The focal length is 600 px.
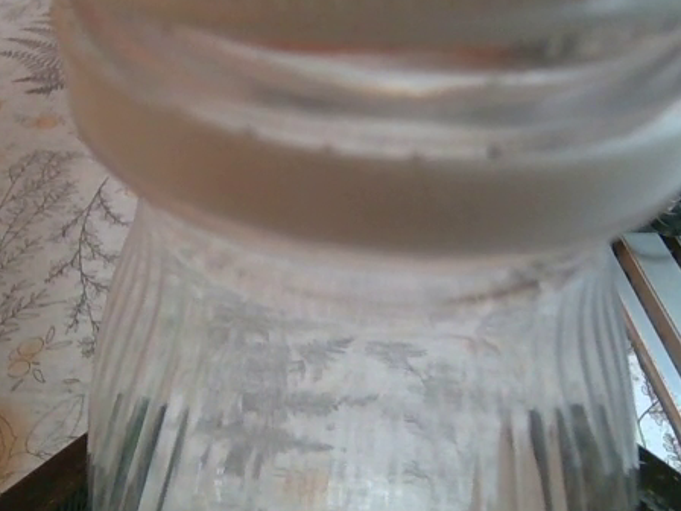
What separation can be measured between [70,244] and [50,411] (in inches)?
3.54

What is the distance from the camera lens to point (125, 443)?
0.08 m

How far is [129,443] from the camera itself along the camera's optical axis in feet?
0.28

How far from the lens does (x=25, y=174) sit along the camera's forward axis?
313 millimetres

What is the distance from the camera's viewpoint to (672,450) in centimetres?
22.2

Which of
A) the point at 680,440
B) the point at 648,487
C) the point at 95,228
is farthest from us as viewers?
the point at 95,228

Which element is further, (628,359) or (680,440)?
(628,359)

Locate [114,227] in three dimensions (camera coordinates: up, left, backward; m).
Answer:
(0.014, 0.110, -0.288)

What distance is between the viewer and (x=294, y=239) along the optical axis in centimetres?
20.2

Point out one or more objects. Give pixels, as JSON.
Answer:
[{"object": "clear ribbed bottle", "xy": [356, 384]}]

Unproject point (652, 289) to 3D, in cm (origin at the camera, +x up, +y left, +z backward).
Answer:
(-1.6, -14.6, -27.7)

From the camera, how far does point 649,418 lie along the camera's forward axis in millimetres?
231

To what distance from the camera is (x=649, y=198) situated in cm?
31.1

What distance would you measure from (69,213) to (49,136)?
0.243 ft

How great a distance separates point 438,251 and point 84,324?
0.15 meters

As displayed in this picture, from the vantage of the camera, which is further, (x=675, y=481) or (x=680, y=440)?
(x=680, y=440)

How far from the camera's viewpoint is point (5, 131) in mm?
340

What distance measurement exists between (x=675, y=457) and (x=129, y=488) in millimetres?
209
